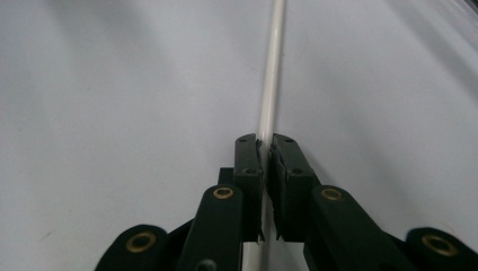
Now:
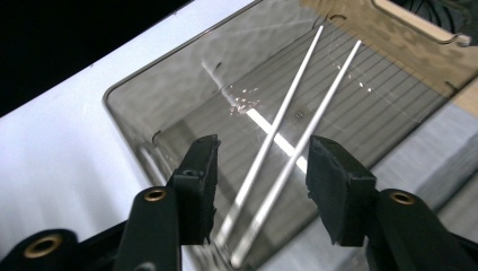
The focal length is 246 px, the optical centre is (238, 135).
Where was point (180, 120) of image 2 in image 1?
out of view
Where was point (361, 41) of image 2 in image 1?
out of view
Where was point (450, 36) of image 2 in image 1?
out of view
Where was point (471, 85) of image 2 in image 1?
out of view
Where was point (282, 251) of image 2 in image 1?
out of view
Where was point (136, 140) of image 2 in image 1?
out of view
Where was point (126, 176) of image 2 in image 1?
out of view
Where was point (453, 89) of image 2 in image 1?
out of view
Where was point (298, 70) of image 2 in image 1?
out of view
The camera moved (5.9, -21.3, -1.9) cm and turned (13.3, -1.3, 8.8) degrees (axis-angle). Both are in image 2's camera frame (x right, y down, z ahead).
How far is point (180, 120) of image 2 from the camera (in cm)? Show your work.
Match in image 1: out of view, so can't triangulate
Depth ≈ 25.0 cm
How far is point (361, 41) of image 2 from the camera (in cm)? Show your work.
Match in image 1: out of view, so can't triangulate
Depth ≈ 26.1 cm
